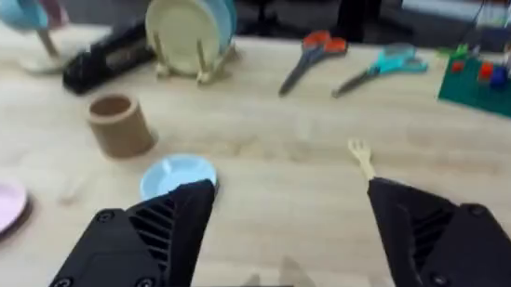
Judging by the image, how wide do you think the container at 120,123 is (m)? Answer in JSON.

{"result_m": 0.05}

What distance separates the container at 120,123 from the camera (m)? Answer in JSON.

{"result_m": 0.37}

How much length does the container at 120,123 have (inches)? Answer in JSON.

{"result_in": 3}

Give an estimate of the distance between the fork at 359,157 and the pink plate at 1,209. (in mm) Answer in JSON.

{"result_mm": 384}

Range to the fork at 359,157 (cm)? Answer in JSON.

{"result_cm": 41}

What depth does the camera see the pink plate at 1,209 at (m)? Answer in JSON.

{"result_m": 0.34}

